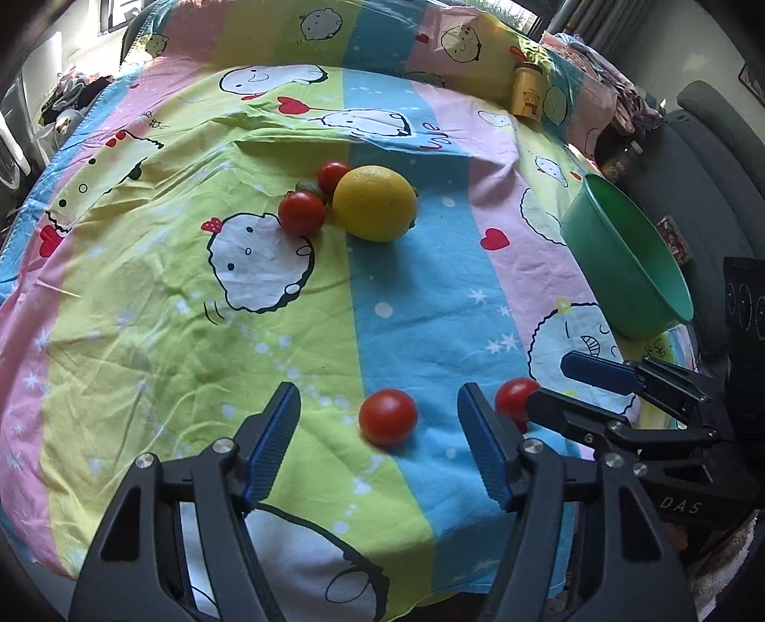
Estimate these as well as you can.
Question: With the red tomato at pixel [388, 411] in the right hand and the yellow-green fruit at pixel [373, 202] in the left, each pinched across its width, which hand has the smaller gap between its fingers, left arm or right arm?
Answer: right arm

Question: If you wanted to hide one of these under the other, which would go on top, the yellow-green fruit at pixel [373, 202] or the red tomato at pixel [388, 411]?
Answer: the yellow-green fruit

